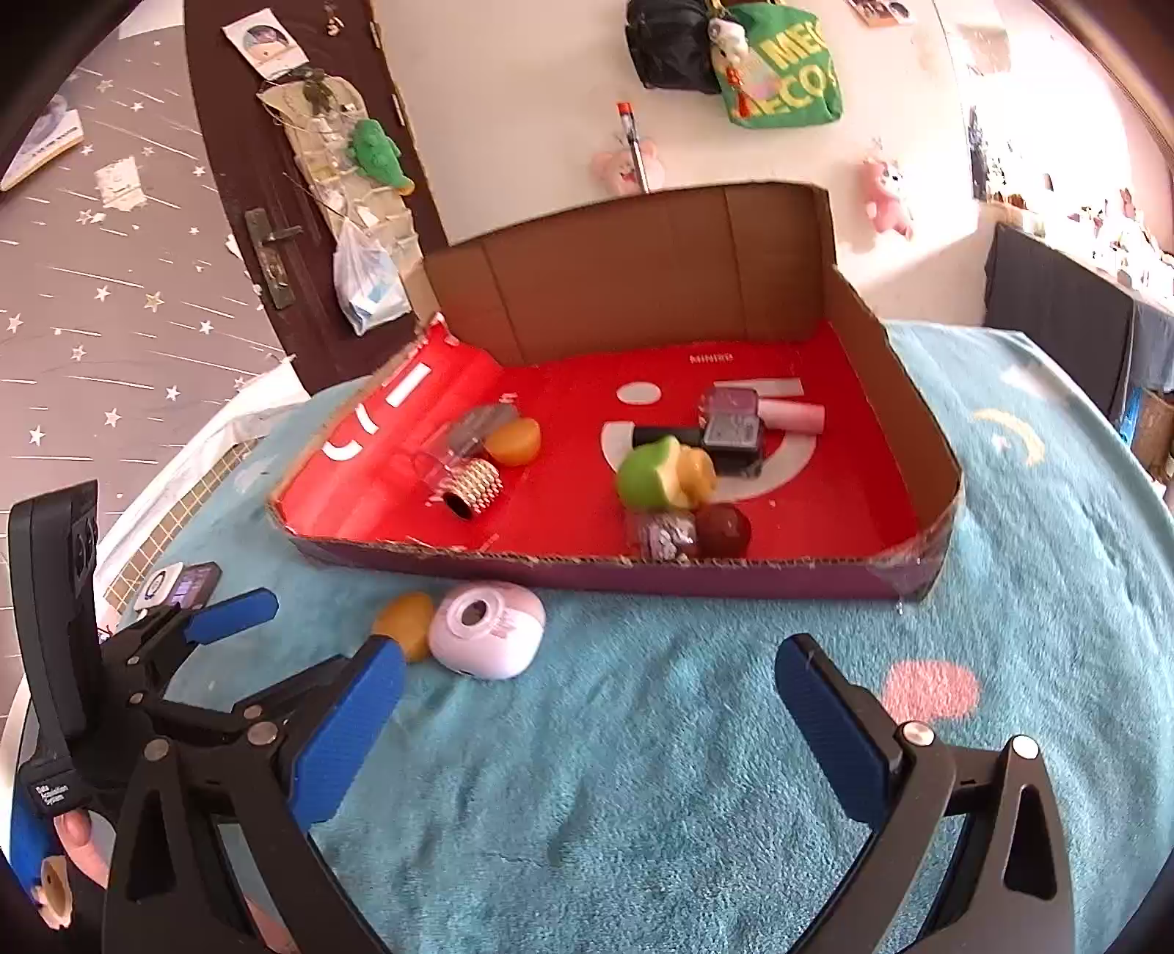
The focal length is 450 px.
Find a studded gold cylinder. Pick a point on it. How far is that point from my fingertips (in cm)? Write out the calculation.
Where the fingertips would meet: pixel (592, 633), depth: about 12.9 cm
Studded gold cylinder: pixel (470, 485), depth: about 25.4 cm
Ahead = object depth - fingertip depth = 25.4 - 12.9 = 12.5 cm
Right of the fingertips: about -6.9 cm
Down from the fingertips: about -5.1 cm
Total distance = sqrt(ahead^2 + right^2 + down^2) = sqrt(12.5^2 + (-6.9)^2 + (-5.1)^2) = 15.2 cm
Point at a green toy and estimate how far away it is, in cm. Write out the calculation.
Location: (662, 475)
Edges: (616, 475), (714, 471)
Apparent size = sqrt((714 - 616)^2 + (475 - 471)^2) = 98 px
Actual size: about 4.7 cm
Distance from the camera = focal length * actual size / apparent size = 450 * 4.7 / 98 = 21.6 cm
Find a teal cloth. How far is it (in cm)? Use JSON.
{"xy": [633, 793], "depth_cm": 13.6}
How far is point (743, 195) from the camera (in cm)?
26.0
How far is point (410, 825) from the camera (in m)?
0.14
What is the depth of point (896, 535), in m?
0.16
